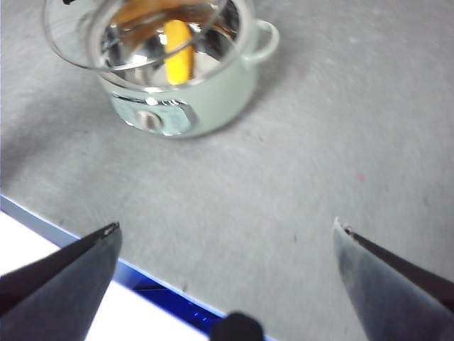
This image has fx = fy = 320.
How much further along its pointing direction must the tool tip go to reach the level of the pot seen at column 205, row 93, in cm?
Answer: The pot seen at column 205, row 93 is 31.8 cm ahead.
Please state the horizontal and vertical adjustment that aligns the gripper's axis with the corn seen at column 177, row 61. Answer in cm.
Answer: It's 8.3 cm left and 4.9 cm up.
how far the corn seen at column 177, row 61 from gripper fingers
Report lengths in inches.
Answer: It measures 16.3 in.
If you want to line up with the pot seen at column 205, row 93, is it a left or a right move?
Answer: Pretty sure it's left.
